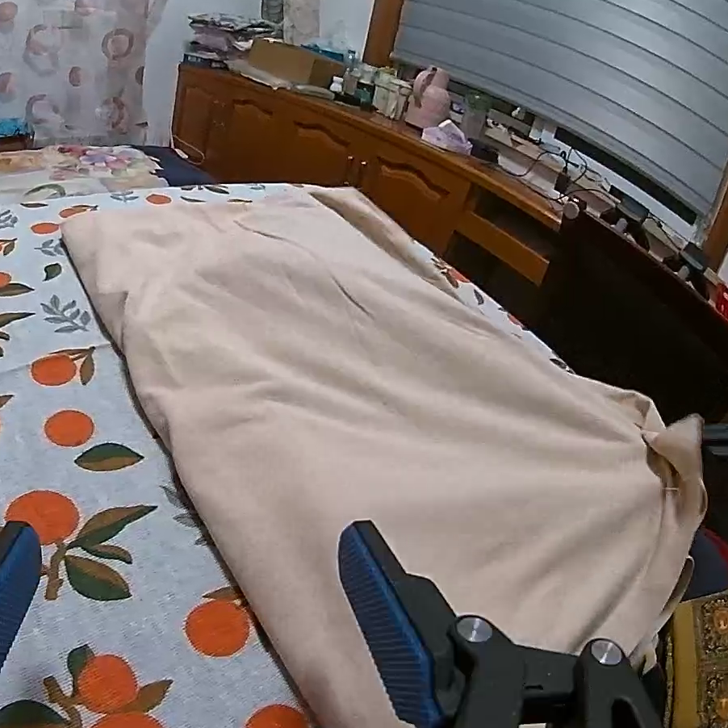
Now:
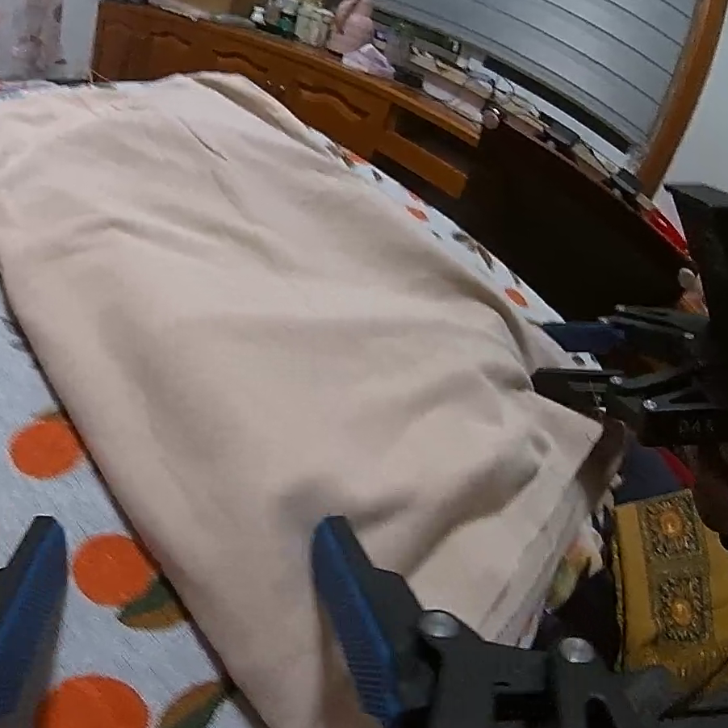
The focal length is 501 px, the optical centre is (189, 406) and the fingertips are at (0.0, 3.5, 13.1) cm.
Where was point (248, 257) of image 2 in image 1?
[392, 422]
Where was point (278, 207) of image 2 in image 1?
[417, 365]
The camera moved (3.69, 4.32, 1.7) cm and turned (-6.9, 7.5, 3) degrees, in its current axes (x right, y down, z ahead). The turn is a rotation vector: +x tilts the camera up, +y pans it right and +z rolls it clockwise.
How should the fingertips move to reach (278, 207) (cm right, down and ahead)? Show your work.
Same point in image 1: (417, 365)
Lens distortion: too large to triangulate
Estimated depth: about 21.1 cm
Right of the camera: about 4.1 cm
Down from the camera: about -9.0 cm
Offset = (right, down, depth) - fingertips = (4.1, -9.0, 21.1) - (0.0, 3.5, 13.1) = (4.1, -12.5, 8.0) cm
Between the fingers? no
